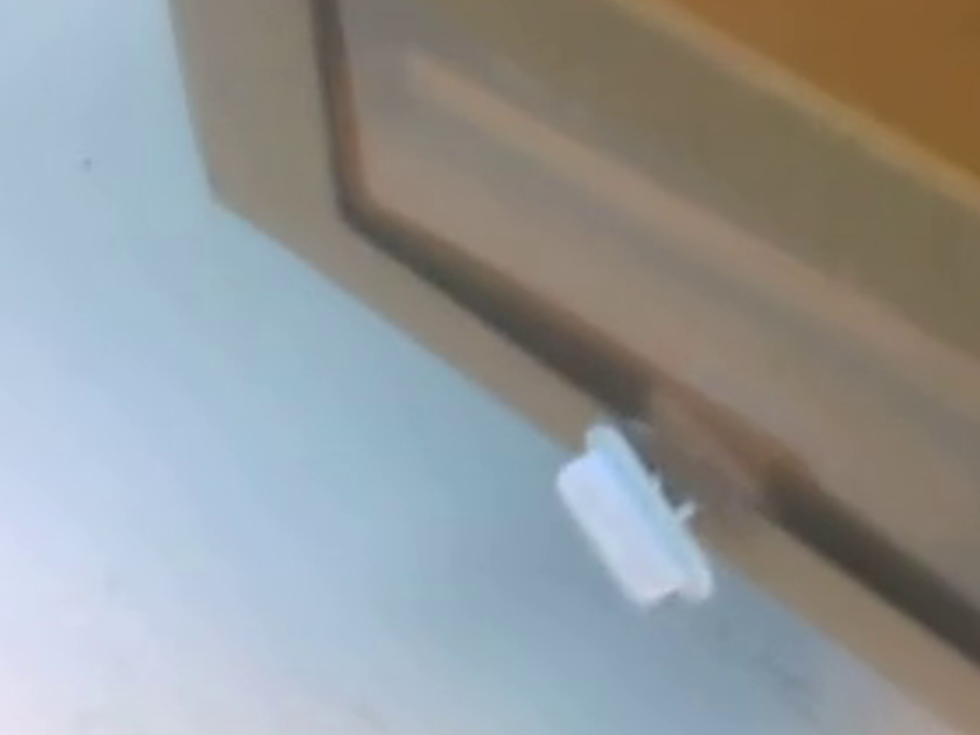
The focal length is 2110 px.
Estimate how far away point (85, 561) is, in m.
0.53
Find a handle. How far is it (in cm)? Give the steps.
Position in the image: (635, 526)
Edge pixels: (585, 444), (690, 601)
Size in pixels = √((690 − 585)² + (601 − 444)²) = 189 px
Physical size ≈ 3.6 cm
Depth = focal length × physical size ÷ size in pixels = 2110 × 3.6 ÷ 189 = 40.2 cm
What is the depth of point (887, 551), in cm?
38.3
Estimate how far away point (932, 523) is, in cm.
37.1
